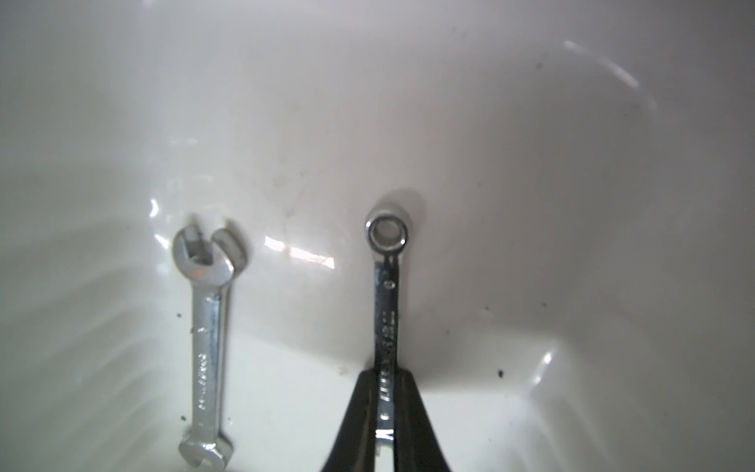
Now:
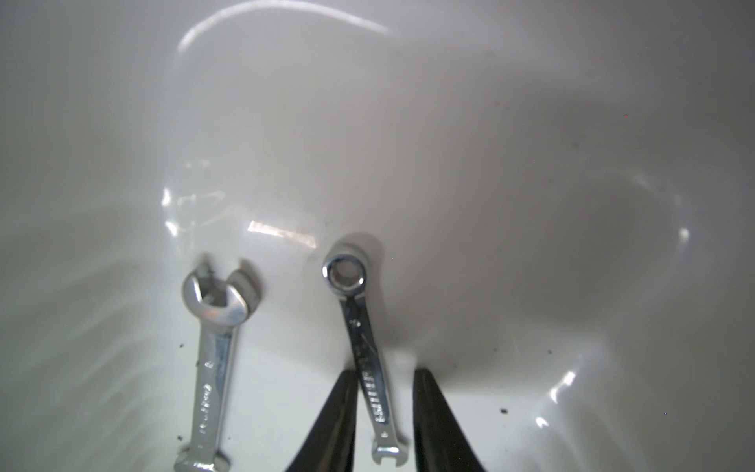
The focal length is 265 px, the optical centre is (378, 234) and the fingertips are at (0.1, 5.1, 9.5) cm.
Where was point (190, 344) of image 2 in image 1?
[184, 312]
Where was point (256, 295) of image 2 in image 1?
[241, 255]
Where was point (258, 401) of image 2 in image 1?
[255, 376]
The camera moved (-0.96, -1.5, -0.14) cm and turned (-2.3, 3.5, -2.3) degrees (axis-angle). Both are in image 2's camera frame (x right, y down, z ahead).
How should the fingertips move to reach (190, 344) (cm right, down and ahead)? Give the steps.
In image 1: (184, 312)
Lens distortion: small
With the camera's turn undone = (184, 312) rotated by (2.3, -3.5, 2.3) degrees = (157, 296)
Parallax in y = 296 - 344 = -48 px
Pixels from centre = 296 - 234 = 62 px
Depth = (focal length × move down - pixels from centre × move ahead) / parallax = (265 × (-1.5) - 62 × (-0.14)) / (-48) = (-397.5 - (-8.68)) / (-48) = -388.82 / (-48) = 8.1 cm
Right of the camera ≈ -5.8 cm
Down from the camera ≈ 3.1 cm
From the fingertips = (right, down, depth) - fingertips = (-5.8, 3.1, 8.1) - (0.1, 5.1, 9.5) = (-5.9, -2.0, -1.4) cm
Between the fingers? no
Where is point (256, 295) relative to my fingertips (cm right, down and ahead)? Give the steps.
In image 1: (241, 255)
Lens distortion: small
With the camera's turn undone = (241, 255) rotated by (2.3, -3.5, 2.3) degrees = (220, 239)
Parallax in y = 239 - 295 = -56 px
Pixels from centre = 239 - 234 = 5 px
Depth = (focal length × move down - pixels from centre × move ahead) / parallax = (265 × (-1.5) - 5 × (-0.14)) / (-56) = (-397.5 - (-0.7)) / (-56) = -396.8 / (-56) = 7.1 cm
Right of the camera = (x - centre x) × depth / focal length = (256 - 378) × 7.1 / 265 = -3.3 cm
Down from the camera = (y - centre y) × depth / focal length = (295 - 234) × 7.1 / 265 = 1.6 cm
From the fingertips = (right, down, depth) - fingertips = (-3.3, 1.6, 7.1) - (0.1, 5.1, 9.5) = (-3.4, -3.5, -2.4) cm
Between the fingers? no
